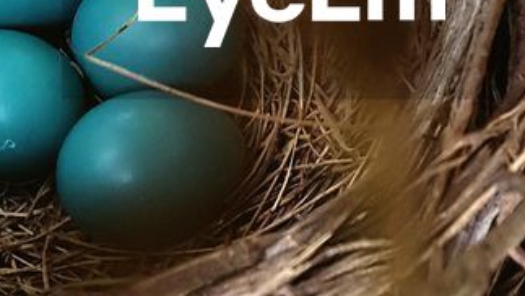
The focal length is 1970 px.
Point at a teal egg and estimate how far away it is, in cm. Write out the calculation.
Location: (148, 169)
Edge pixels: (57, 192), (244, 145)
Apparent span = √((244 - 57)² + (192 - 145)²) = 193 px
Physical span ≈ 2.7 cm
Depth = focal length · physical span / apparent span = 1970 · 2.7 / 193 = 27.6 cm
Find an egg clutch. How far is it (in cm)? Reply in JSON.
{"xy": [73, 78], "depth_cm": 29.8}
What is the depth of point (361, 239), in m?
0.235
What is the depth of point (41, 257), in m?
0.294
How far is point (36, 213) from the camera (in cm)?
29.9
